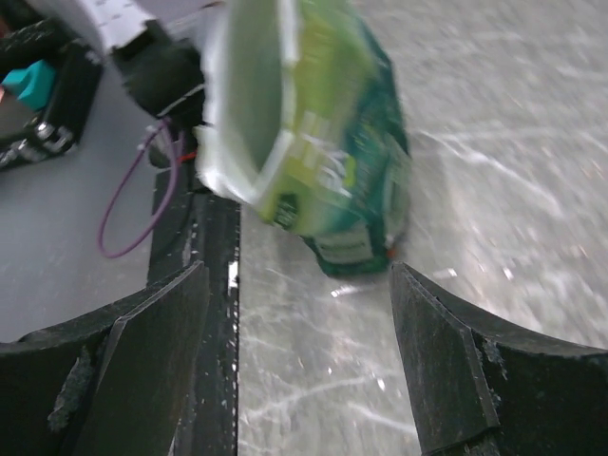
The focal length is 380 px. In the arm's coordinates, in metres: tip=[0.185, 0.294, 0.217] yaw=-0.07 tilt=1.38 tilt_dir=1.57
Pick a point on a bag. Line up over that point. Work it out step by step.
Bag: at (302, 142)
Where the gripper would land: (382, 356)
Error right in the image ≈ -0.005 m
Error up in the image ≈ 0.080 m
Image right, in the arm's axes = (cos(yaw), sin(yaw)) = (cos(-0.07), sin(-0.07)) = (0.998, -0.070)
Image up, in the arm's axes = (-sin(yaw), cos(yaw)) = (0.070, 0.998)
Move = error right * image right + error up * image up = -0.005 * (0.998, -0.070) + 0.080 * (0.070, 0.998) = (0.001, 0.080) m
New position = tip + move = (0.185, 0.294) + (0.001, 0.080) = (0.186, 0.374) m
Length of the move = sqrt(0.001^2 + 0.080^2) = 0.080 m
Lined up before moving (within 0.02 m)? 0.080 >= 0.02, so no
